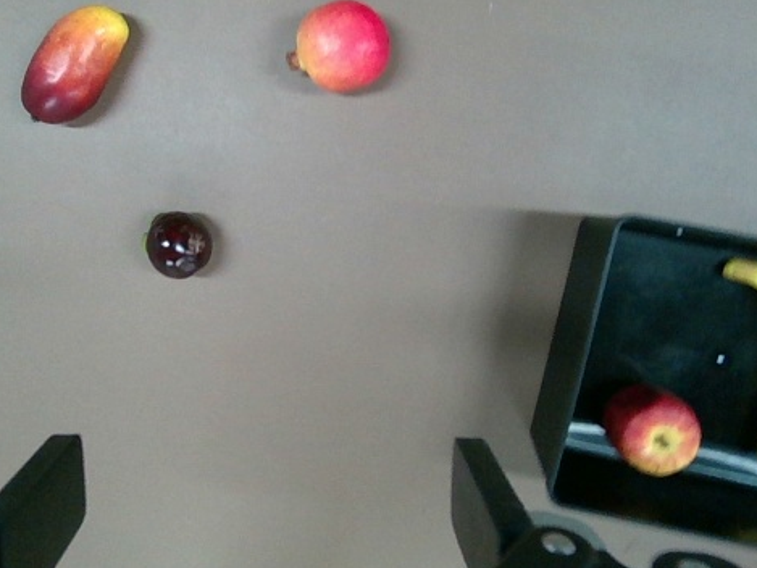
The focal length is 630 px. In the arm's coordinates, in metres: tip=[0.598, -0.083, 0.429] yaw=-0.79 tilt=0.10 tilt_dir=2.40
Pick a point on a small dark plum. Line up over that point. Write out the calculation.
Small dark plum: pixel (178, 242)
Going straight down, the gripper lands at: (342, 255)
Gap right in the picture ≈ -0.144 m
Gap up in the picture ≈ 0.018 m
Picture right, in the arm's axes = (cos(yaw), sin(yaw)) = (cos(-0.79), sin(-0.79)) = (0.704, -0.710)
Picture up, in the arm's axes = (-sin(yaw), cos(yaw)) = (0.710, 0.704)
Move = gap right × picture right + gap up × picture up = -0.144 × (0.704, -0.710) + 0.018 × (0.710, 0.704) = (-0.089, 0.115) m
New position = tip + move = (0.598, -0.083) + (-0.089, 0.115) = (0.509, 0.032) m
Length of the move = √((-0.089)² + 0.115²) = 0.145 m
Lined up already (within 0.02 m)? 0.145 ≥ 0.02, so no
